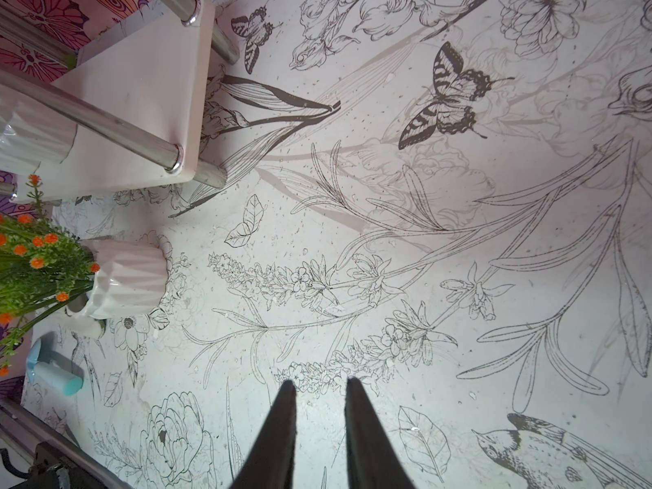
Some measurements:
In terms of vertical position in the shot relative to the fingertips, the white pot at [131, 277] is further up.
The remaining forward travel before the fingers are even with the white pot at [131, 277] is 212 millimetres.
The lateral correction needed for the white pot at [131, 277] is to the left.
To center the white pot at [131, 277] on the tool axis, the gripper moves 226 millimetres to the left and 98 millimetres down.
